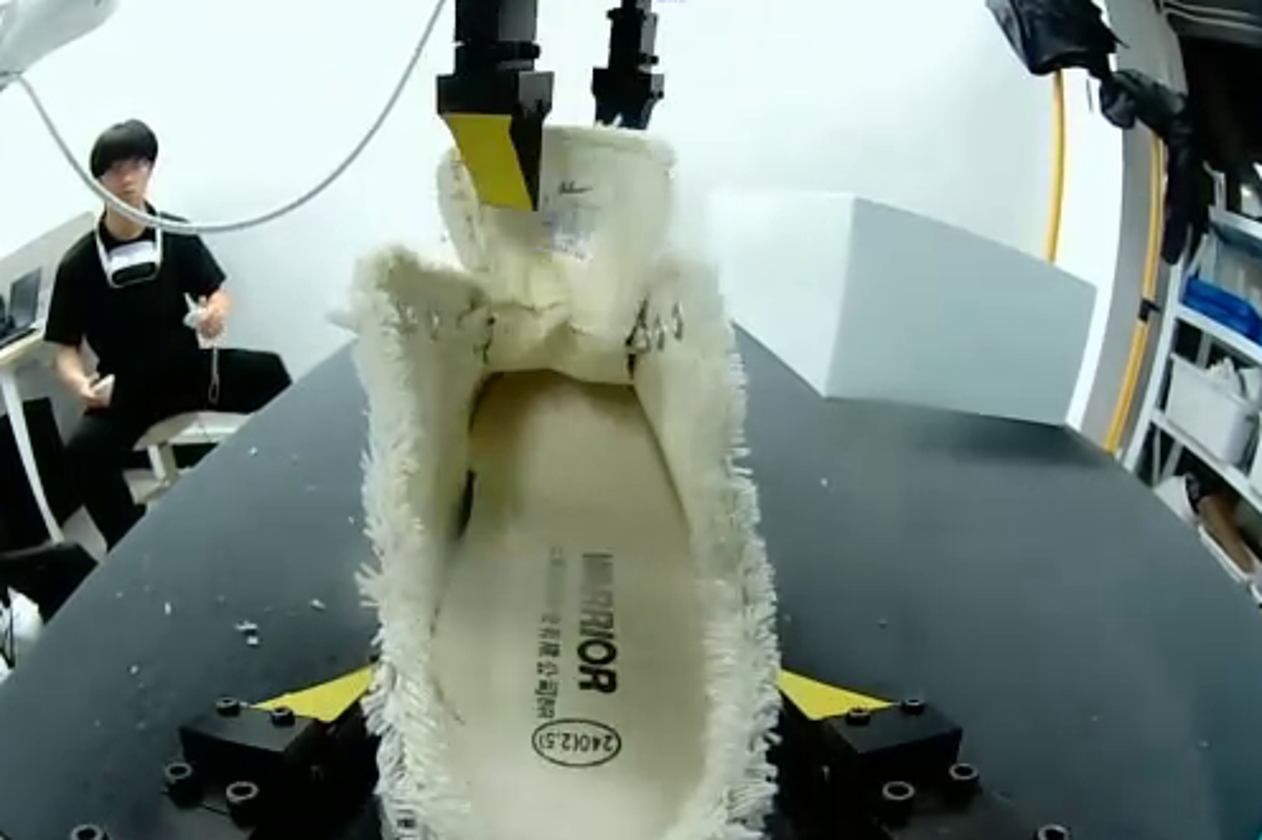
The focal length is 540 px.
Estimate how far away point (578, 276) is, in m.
0.17
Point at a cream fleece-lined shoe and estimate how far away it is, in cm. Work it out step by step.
Position in the image: (576, 701)
Edge pixels: (376, 557), (760, 542)
Size in the image = sqrt((760 - 376)^2 + (557 - 542)^2) = 384 px
Physical size: about 7.0 cm
Depth = focal length * physical size / size in the image = 540 * 7.0 / 384 = 9.8 cm
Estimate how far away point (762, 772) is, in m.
0.07
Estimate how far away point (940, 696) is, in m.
0.12
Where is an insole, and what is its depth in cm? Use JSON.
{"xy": [568, 630], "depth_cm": 12.0}
